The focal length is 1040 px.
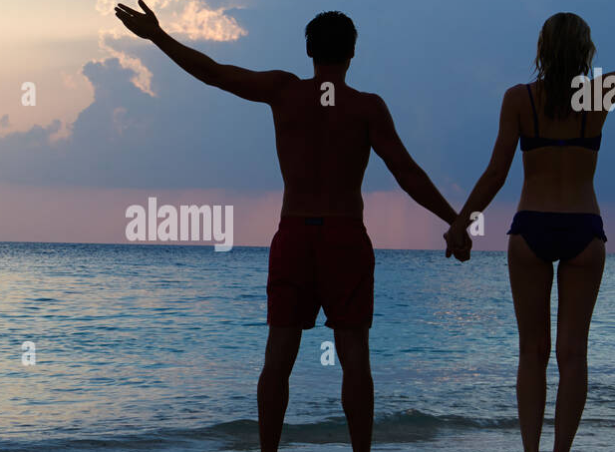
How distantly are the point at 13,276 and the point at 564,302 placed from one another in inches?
1539

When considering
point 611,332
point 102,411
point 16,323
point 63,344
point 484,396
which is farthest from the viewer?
point 611,332

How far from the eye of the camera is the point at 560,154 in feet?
16.4

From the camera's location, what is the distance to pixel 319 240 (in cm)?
491

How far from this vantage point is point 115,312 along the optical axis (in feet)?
71.3

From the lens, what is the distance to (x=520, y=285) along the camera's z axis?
5.11 meters

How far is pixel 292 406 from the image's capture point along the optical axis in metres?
8.95

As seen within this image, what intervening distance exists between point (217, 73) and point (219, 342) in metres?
11.1

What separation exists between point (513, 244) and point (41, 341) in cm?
1059

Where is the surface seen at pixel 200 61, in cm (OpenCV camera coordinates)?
(-49, -75, 474)

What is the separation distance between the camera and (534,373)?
5150 millimetres

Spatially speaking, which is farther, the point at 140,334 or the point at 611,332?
the point at 611,332

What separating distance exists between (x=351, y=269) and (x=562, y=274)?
1010mm

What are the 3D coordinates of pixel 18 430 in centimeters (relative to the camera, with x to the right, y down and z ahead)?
(-212, 150, 741)

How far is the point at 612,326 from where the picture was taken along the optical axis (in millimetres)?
22641

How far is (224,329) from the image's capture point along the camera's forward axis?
59.3 feet

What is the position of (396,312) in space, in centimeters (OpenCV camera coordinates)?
(225, 224, 2713)

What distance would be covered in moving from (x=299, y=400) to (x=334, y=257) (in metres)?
4.65

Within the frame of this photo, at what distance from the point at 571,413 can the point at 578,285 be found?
67 cm

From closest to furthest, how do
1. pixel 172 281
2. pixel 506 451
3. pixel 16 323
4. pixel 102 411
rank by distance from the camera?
pixel 506 451 → pixel 102 411 → pixel 16 323 → pixel 172 281

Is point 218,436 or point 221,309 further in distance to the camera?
point 221,309

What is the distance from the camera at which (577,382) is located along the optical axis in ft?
16.9

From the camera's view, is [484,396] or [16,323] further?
[16,323]
